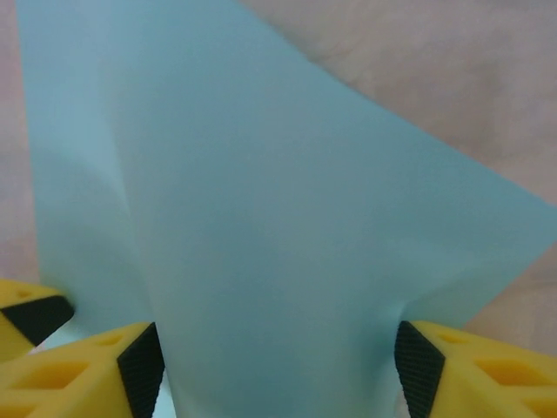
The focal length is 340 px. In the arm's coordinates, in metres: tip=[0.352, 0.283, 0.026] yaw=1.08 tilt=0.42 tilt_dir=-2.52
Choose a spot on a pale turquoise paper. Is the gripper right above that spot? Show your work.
Pale turquoise paper: pixel (300, 221)
Spot straight below the gripper: (293, 317)
Error right in the image ≈ 0.002 m
Error up in the image ≈ 0.030 m
Image right, in the arm's axes = (cos(yaw), sin(yaw)) = (cos(1.08), sin(1.08)) = (0.471, 0.882)
Image up, in the arm's axes = (-sin(yaw), cos(yaw)) = (-0.882, 0.471)
Move = error right × image right + error up × image up = 0.002 × (0.471, 0.882) + 0.030 × (-0.882, 0.471) = (-0.026, 0.016) m
Goal = tip + move = (0.352, 0.283) + (-0.026, 0.016) = (0.326, 0.299) m
Distance to move = √((-0.026)² + 0.016²) = 0.031 m
Lined up (within 0.02 m)? 0.031 ≥ 0.02, so no
